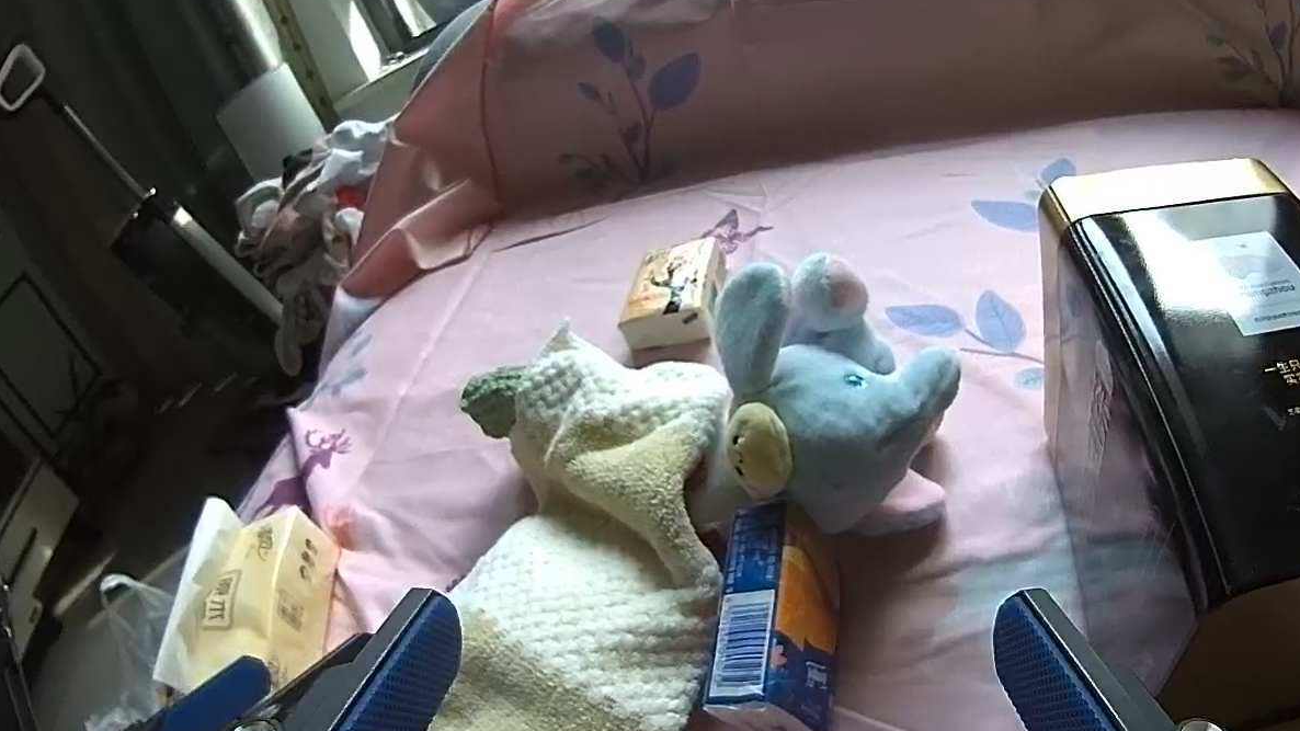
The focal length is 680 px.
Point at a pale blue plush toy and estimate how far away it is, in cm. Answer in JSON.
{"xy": [834, 399], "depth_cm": 22.1}
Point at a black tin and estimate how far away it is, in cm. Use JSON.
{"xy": [1273, 410], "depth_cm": 10.7}
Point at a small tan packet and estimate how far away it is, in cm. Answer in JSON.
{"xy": [675, 300], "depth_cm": 37.9}
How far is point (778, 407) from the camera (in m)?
0.224
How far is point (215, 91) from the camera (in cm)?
95.3
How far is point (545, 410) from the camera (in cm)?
30.1
